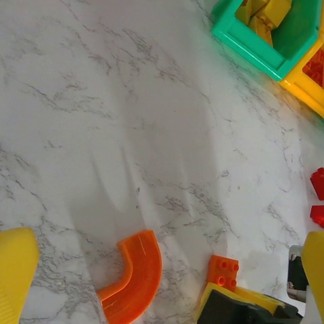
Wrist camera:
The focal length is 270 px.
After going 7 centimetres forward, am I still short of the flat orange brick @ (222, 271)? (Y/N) Y
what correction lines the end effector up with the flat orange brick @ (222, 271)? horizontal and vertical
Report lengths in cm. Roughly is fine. right 6; down 17
